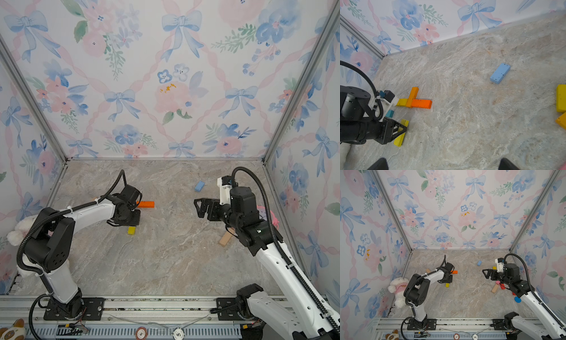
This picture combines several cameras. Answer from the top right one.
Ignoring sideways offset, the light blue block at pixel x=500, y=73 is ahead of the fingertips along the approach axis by 11.6 inches.
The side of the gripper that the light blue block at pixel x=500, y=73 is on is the right.
